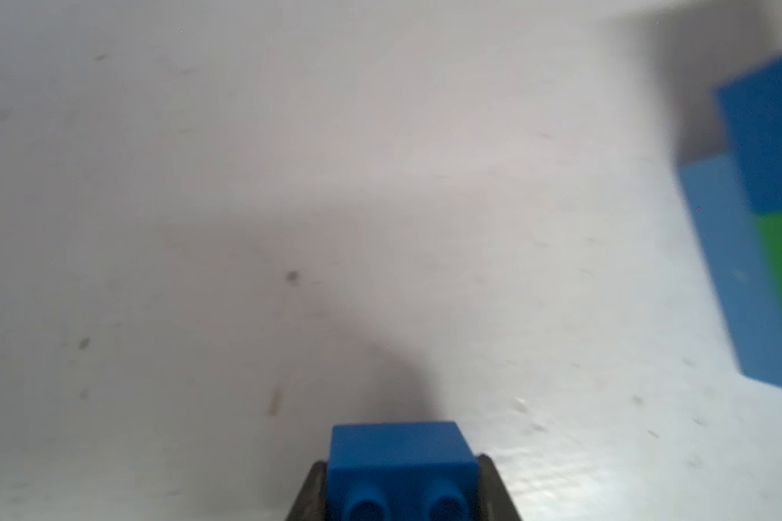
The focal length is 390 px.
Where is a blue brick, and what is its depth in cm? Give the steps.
Pixel: (404, 471)
Edge pixels: (328, 516), (475, 516)
Span in pixels = 475 - 328 = 147 px
Physical span ≈ 2.9 cm
Depth = focal length · physical span / span in pixels = 390 · 2.9 / 147 = 7.7 cm
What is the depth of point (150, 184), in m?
0.106
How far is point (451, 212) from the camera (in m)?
0.110
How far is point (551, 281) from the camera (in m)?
0.112
